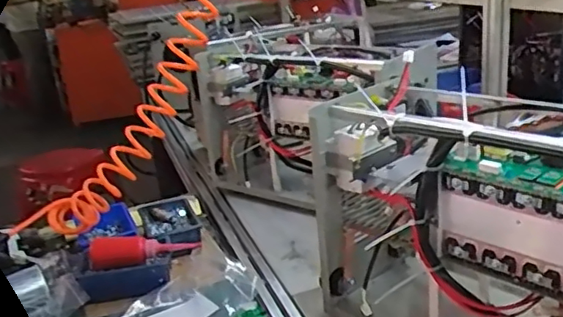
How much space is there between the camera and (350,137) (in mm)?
735

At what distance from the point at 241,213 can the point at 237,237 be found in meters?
0.13

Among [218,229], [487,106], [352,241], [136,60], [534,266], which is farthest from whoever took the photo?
[136,60]

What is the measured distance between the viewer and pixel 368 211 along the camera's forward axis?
2.675 ft

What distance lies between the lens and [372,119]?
27.91 inches

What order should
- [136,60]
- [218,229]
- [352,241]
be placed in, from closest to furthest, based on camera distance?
[352,241] → [218,229] → [136,60]

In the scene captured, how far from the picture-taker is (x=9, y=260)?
109.9 centimetres

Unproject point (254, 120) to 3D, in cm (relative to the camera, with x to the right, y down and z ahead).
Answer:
(-5.9, -8.3, 128.5)

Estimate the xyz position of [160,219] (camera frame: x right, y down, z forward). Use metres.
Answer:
(-0.228, 0.114, 1.104)

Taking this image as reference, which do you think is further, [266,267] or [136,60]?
[136,60]

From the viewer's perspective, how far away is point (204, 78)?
1278 mm

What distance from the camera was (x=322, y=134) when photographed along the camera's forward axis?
2.465 feet

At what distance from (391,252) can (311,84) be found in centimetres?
39.5

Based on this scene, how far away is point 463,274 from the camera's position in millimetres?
840

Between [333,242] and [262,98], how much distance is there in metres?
0.47

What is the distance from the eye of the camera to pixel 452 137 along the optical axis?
0.62 meters

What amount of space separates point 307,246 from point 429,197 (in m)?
0.43

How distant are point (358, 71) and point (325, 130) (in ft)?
1.05

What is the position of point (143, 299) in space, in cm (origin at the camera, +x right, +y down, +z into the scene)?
(-21.3, 21.7, 90.0)

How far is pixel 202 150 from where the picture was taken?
1.75 meters

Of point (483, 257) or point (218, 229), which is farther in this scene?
point (218, 229)

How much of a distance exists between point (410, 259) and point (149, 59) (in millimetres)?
2028

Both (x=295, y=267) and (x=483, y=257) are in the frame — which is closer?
(x=483, y=257)
